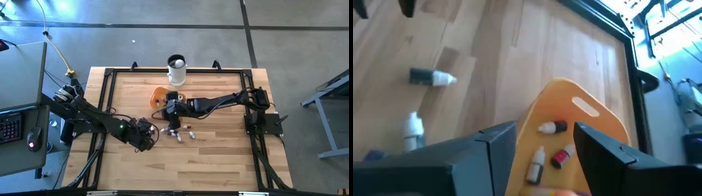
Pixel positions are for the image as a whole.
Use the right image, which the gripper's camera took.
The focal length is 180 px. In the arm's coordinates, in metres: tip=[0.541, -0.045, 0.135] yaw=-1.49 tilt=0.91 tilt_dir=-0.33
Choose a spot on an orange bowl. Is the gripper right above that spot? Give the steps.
Orange bowl: at (571, 103)
Spot straight below the gripper: (488, 156)
Offset right in the picture: about 0.093 m
Offset up in the picture: about 0.070 m
Picture right, in the arm's axes = (cos(yaw), sin(yaw)) = (cos(-1.49), sin(-1.49)) = (0.081, -0.997)
Picture up, in the arm's axes = (-sin(yaw), cos(yaw)) = (0.997, 0.081)
Move = offset right * picture right + offset up * picture up = 0.093 * (0.081, -0.997) + 0.070 * (0.997, 0.081) = (0.077, -0.087) m
New position = tip + move = (0.541, -0.045) + (0.077, -0.087) = (0.618, -0.132) m
Distance to move = sqrt(0.077^2 + (-0.087)^2) = 0.116 m
Lined up (within 0.02 m)? 0.116 >= 0.02, so no
